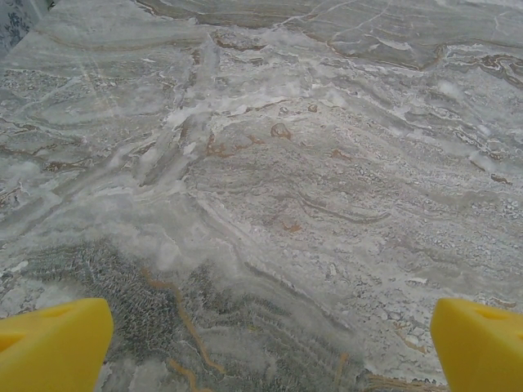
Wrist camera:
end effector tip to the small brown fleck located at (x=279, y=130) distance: 15 centimeters
